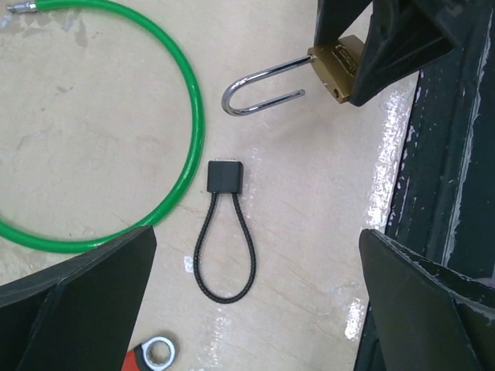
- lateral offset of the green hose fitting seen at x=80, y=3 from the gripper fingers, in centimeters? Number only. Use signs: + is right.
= -20.7
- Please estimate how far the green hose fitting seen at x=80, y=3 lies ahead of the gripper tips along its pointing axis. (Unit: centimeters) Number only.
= 32.1
